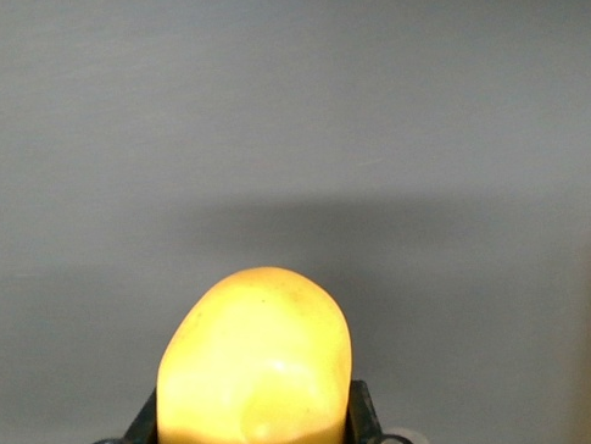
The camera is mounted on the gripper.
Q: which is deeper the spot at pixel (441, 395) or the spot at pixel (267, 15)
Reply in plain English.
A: My answer is the spot at pixel (441, 395).
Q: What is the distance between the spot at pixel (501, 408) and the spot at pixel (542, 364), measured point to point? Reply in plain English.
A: ~4.0 centimeters
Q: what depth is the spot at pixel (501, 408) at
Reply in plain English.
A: 30.9 centimeters.
